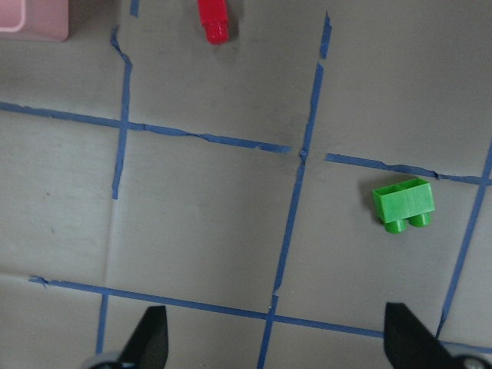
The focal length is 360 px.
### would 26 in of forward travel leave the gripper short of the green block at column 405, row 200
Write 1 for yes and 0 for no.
0

